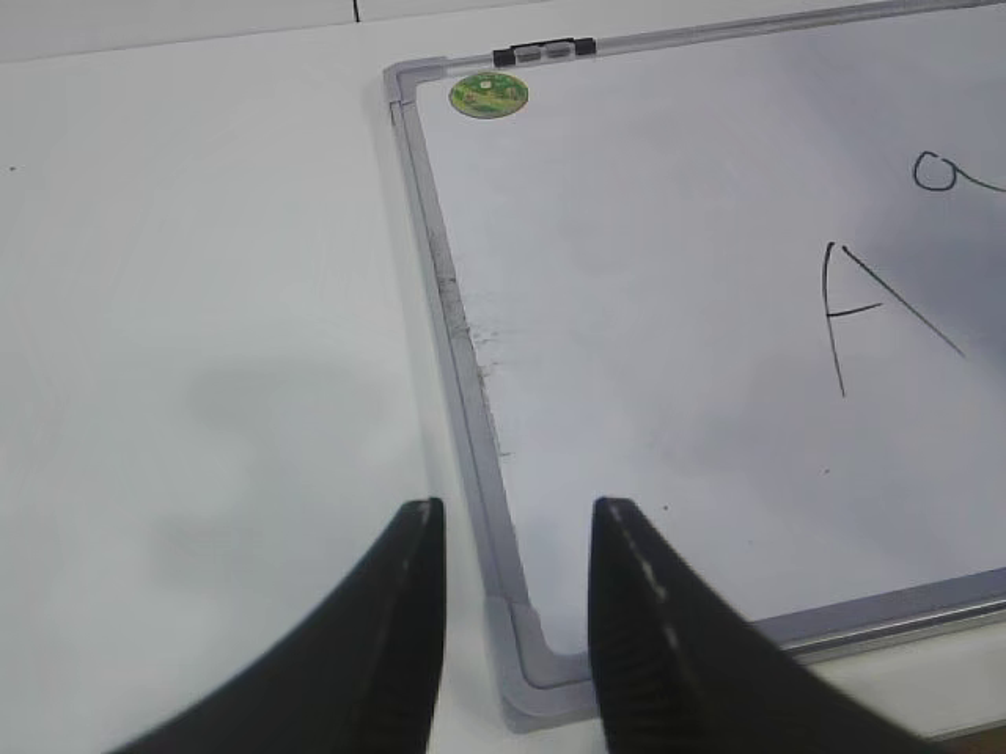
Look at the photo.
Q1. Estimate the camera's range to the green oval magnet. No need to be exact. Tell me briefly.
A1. 54 cm, roughly.

